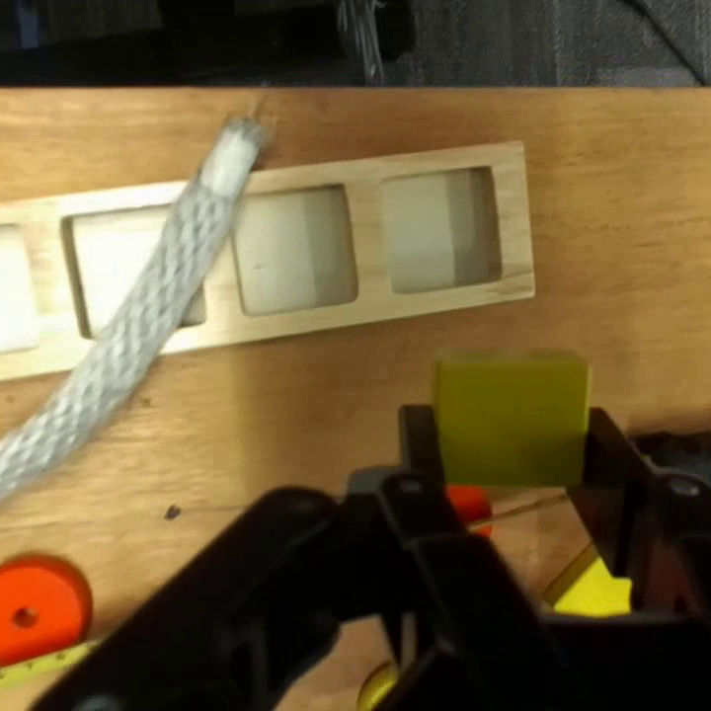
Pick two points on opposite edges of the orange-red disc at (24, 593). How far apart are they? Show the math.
Real size ≈ 3.4 cm
Edge pixels: (15, 560), (42, 654)
Size in the image = √((42 − 15)² + (654 − 560)²) = 98 px
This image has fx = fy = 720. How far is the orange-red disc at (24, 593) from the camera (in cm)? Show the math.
Distance = focal length × real size / size in the image = 720 × 3.4 / 98 = 25.0 cm
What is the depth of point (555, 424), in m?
0.15
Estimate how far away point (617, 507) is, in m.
0.14
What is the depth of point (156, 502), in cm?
25.3
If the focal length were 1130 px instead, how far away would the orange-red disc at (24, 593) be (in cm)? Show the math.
Distance = focal length × real size / size in the image = 1130 × 3.4 / 98 = 39.2 cm
